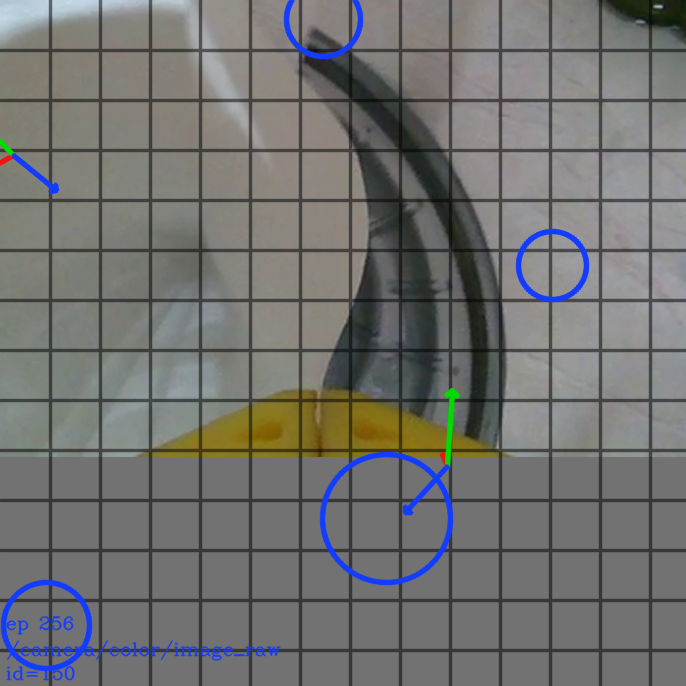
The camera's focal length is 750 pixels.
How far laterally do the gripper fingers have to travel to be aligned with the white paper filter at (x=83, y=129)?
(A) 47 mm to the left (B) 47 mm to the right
A
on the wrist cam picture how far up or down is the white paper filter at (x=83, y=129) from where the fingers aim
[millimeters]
8 mm up
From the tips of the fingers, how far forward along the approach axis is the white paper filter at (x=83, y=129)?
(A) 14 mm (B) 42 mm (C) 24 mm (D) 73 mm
D
